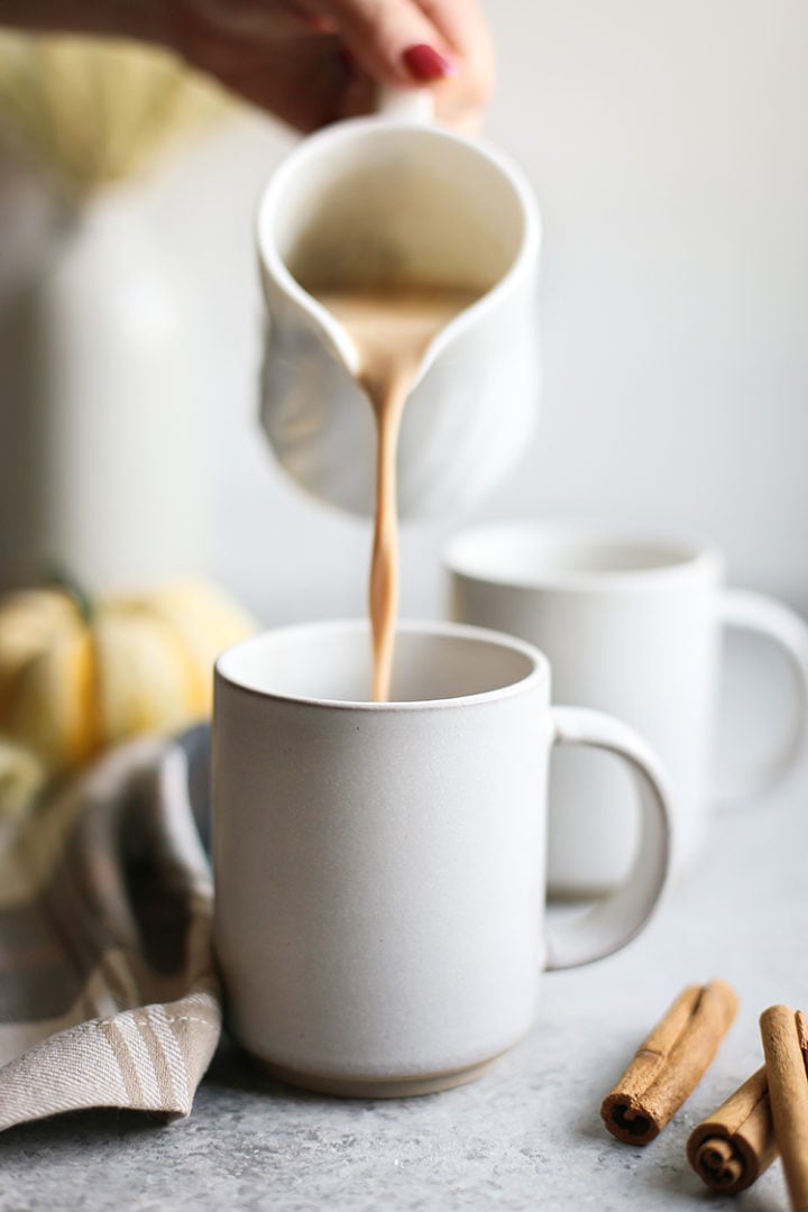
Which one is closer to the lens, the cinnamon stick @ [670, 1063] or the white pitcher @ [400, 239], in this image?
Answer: cinnamon stick
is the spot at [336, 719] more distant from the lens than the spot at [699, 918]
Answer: no
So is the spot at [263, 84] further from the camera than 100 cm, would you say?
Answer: no
